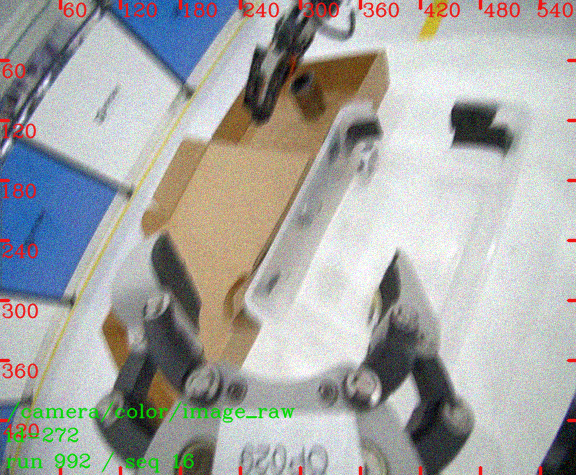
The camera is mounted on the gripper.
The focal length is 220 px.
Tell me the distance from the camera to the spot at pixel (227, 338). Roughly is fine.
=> 11 in
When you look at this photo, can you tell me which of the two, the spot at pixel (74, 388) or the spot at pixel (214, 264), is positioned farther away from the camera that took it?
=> the spot at pixel (74, 388)
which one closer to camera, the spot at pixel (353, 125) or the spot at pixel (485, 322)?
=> the spot at pixel (485, 322)
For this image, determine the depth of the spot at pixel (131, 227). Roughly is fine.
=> 85 in
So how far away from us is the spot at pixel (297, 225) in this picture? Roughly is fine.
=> 11 in
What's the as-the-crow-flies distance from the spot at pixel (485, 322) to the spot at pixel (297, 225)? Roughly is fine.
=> 9 in
